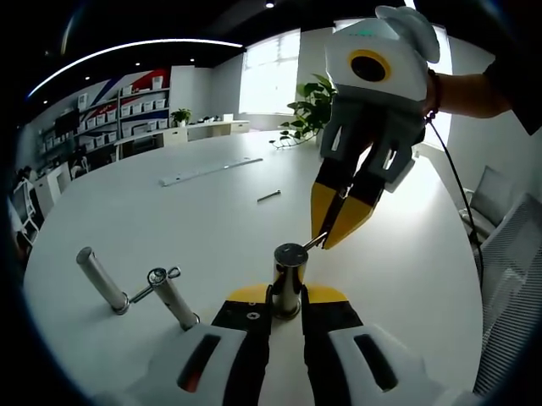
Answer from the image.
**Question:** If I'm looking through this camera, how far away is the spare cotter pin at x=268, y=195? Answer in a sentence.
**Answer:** The spare cotter pin at x=268, y=195 has a depth from the camera of 30.8 centimetres.

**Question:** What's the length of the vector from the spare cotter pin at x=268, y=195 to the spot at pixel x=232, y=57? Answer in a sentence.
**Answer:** The spare cotter pin at x=268, y=195 and the spot at pixel x=232, y=57 are 510.5 centimetres apart.

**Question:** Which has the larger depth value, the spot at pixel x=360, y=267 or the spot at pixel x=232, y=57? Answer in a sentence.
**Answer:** Out of the spot at pixel x=360, y=267 and the spot at pixel x=232, y=57, the one further from the camera is the spot at pixel x=232, y=57.

